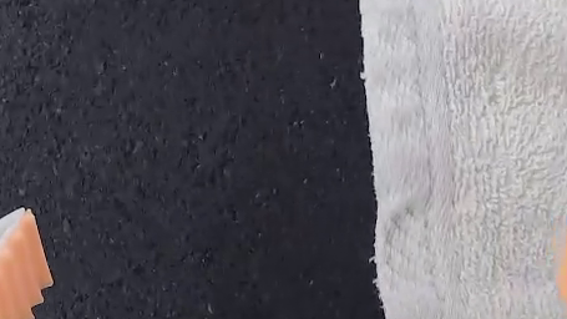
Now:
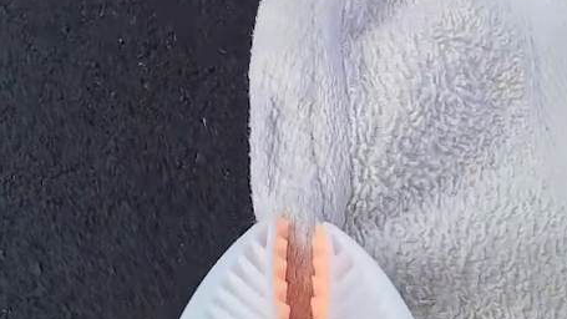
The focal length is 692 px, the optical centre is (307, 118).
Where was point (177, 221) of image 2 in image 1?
[247, 30]
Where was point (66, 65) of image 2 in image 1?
out of view
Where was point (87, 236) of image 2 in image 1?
[157, 38]
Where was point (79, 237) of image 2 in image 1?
[148, 39]
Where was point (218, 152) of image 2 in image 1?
out of view
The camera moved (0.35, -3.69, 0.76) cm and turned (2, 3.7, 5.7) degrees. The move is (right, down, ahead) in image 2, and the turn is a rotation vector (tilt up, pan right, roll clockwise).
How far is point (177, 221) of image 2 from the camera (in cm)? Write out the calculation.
In image 1: (247, 30)
Lens distortion: small
Without the rotation = (247, 30) rotated by (-2, -3.7, -5.7) degrees = (195, 62)
Parallax in y = 62 − 221 = -159 px
Pixels from centre = 62 − 118 = -56 px
Depth = (focal length × move down − pixels from centre × move ahead) ÷ parallax = (692 × (-3.69) − (-56) × 0.76) ÷ (-159) = (-2553.48 − (-42.56)) ÷ (-159) = -2510.92 ÷ (-159) = 15.8 cm
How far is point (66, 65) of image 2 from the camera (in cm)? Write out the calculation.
In image 1: out of view, so can't triangulate
Depth by eye ≈ 16.2 cm
